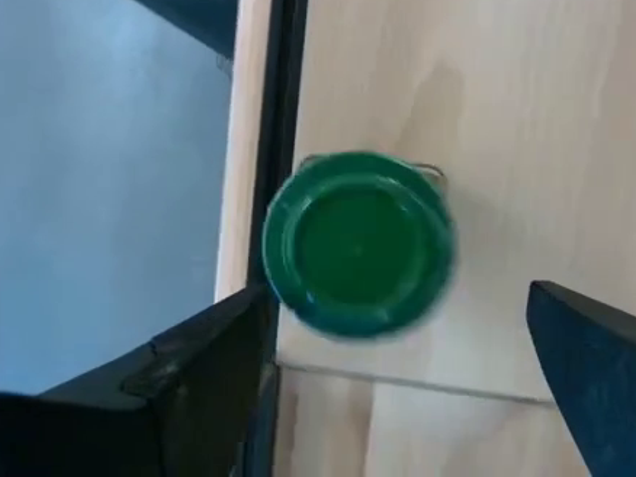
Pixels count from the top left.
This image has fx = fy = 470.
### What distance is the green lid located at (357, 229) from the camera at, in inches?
4.1 in

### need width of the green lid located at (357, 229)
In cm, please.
4.3 cm

